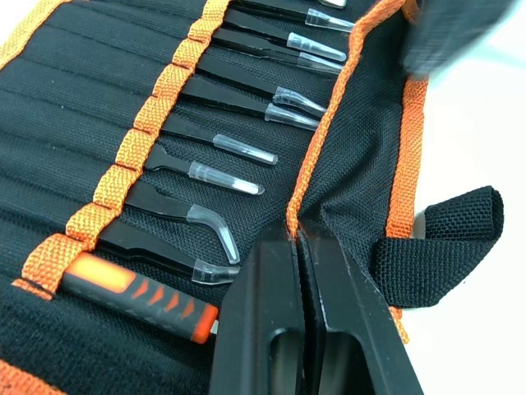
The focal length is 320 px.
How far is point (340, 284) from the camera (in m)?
0.064
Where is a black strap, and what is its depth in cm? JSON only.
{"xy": [415, 271], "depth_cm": 9.3}
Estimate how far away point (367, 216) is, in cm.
10.4
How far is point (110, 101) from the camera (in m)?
0.119
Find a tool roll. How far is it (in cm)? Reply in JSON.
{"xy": [119, 173], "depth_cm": 10.4}
